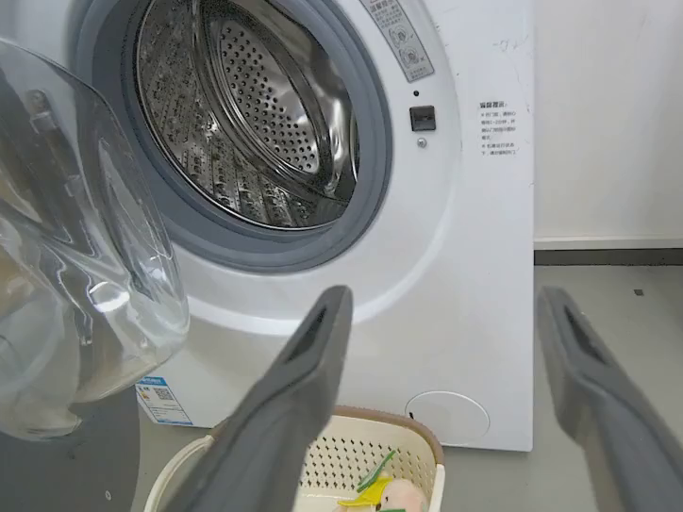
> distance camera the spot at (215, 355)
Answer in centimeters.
Approximately 66.7 centimeters.
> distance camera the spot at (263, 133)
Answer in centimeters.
Approximately 87.1 centimeters.
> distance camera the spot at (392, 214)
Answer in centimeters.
Approximately 48.0 centimeters.
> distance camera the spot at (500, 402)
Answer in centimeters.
Approximately 55.0 centimeters.
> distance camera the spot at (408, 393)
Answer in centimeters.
Approximately 58.8 centimeters.
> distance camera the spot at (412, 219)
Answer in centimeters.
Approximately 47.4 centimeters.
